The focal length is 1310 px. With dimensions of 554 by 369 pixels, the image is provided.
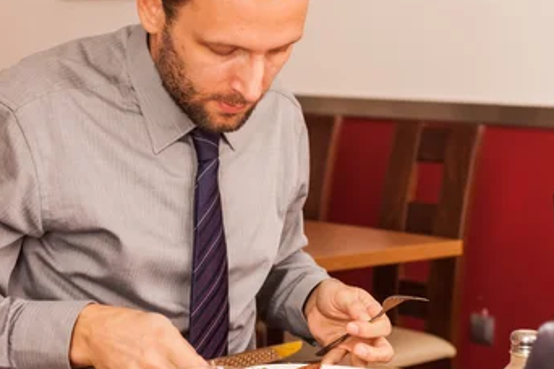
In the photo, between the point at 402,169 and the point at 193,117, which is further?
the point at 402,169

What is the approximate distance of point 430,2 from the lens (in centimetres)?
387

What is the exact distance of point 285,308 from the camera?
76.9 inches

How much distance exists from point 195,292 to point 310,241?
4.55 ft

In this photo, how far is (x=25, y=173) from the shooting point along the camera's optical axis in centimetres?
172

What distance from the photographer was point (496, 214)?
3.81 m

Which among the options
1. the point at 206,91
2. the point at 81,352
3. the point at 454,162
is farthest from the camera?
the point at 454,162

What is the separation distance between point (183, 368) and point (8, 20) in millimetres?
4456

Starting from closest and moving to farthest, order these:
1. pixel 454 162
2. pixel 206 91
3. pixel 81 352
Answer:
pixel 81 352 → pixel 206 91 → pixel 454 162

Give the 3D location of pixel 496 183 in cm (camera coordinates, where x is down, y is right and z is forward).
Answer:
(0, 63, 380)

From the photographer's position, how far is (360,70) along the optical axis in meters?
4.10

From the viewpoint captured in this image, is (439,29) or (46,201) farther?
(439,29)

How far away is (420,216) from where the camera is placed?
3.74 m

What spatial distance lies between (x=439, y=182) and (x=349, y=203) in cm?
40

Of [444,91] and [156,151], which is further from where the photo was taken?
[444,91]

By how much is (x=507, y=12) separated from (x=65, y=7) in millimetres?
2167

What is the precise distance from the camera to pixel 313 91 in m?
4.27

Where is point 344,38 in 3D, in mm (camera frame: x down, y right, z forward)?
(-460, 210, 4139)

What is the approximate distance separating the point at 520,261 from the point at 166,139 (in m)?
2.11

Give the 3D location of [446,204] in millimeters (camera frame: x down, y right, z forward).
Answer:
(56, 464, 3621)

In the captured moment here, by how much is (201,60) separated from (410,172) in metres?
2.09

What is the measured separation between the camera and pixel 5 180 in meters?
1.72

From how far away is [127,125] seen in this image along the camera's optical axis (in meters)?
1.84
